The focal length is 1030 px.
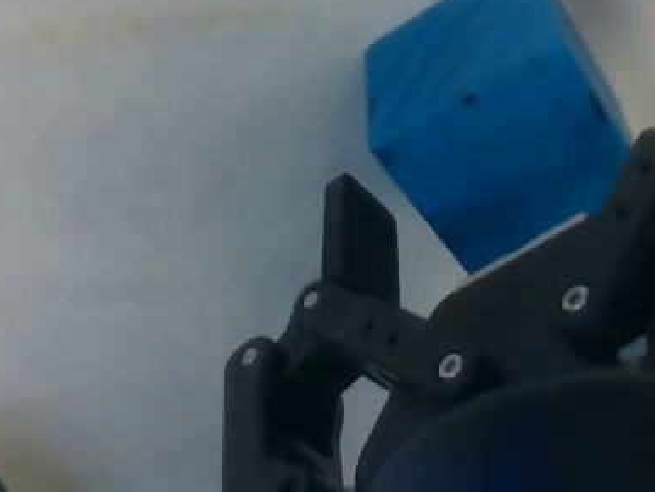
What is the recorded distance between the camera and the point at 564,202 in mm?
235

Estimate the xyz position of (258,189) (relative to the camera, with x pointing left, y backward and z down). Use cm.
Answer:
(2.0, -29.6, -1.6)

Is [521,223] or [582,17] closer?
[521,223]

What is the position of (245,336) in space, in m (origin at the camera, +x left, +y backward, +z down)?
(0.026, -0.331, 0.029)

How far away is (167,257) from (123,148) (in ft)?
0.127

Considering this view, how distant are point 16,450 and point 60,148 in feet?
0.418

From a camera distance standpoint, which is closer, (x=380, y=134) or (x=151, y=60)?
(x=380, y=134)

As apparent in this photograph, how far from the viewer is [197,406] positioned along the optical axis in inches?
13.79

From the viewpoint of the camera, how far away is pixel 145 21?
266 mm

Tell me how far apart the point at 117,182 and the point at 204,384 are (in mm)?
82

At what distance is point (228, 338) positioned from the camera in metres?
0.331

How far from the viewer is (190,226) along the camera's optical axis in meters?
0.305

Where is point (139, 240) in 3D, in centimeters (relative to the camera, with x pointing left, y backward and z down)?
(5.5, -30.9, -0.2)

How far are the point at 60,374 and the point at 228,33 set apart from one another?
0.137 metres

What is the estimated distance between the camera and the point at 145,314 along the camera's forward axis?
32.6cm

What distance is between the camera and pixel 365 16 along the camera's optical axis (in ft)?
0.862

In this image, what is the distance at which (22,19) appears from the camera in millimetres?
267

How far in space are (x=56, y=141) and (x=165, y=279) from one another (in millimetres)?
54

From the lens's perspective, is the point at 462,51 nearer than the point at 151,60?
Yes

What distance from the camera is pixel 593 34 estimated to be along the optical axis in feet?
0.865

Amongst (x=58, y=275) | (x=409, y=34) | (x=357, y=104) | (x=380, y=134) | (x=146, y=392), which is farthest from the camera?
(x=146, y=392)

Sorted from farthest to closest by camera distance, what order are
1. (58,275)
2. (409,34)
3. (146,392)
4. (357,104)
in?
(146,392)
(58,275)
(357,104)
(409,34)

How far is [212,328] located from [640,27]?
0.158 metres
